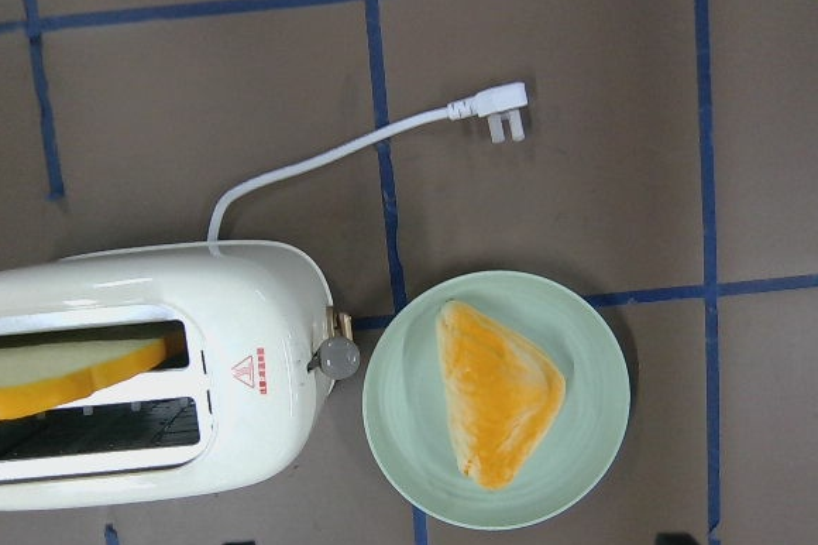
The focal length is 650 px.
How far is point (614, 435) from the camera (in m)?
0.493
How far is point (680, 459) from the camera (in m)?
0.520
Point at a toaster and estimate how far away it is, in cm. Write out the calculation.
Location: (210, 421)
Edge pixels: (137, 249), (160, 499)
Apparent size = √((160 - 137)² + (499 - 249)²) = 251 px
Physical size ≈ 13.6 cm
Distance from the camera = focal length · physical size / apparent size = 650 · 13.6 / 251 = 35.2 cm
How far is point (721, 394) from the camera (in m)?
0.513
